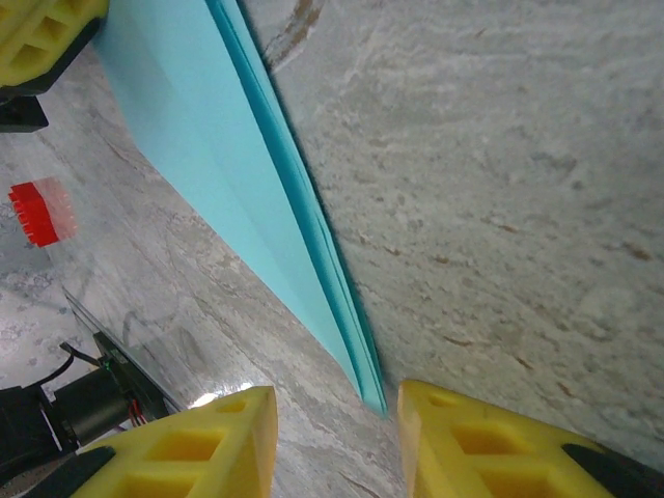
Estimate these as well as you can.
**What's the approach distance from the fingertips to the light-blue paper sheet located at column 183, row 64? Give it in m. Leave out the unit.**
0.049

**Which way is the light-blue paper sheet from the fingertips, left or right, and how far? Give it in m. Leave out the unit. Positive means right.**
-0.041

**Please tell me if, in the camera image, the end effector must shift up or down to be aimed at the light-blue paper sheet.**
up

